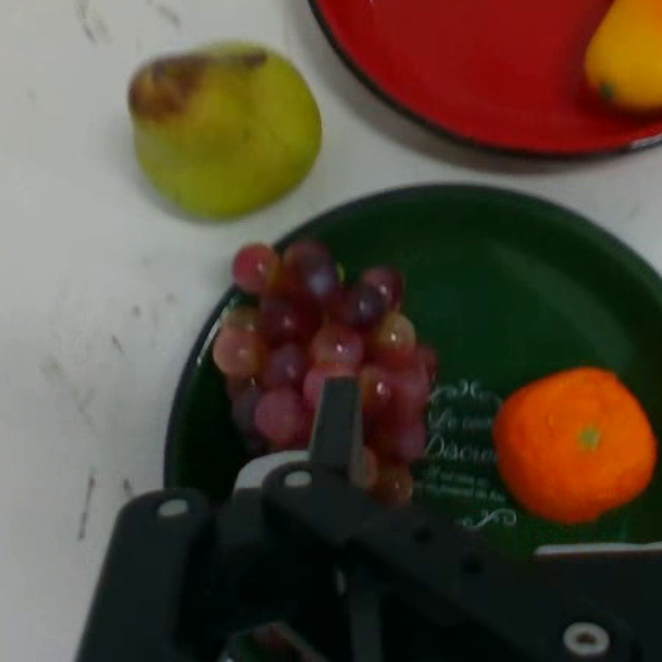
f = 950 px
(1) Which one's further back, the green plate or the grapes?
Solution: That would be the green plate.
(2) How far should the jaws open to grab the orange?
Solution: About 0.061 metres.
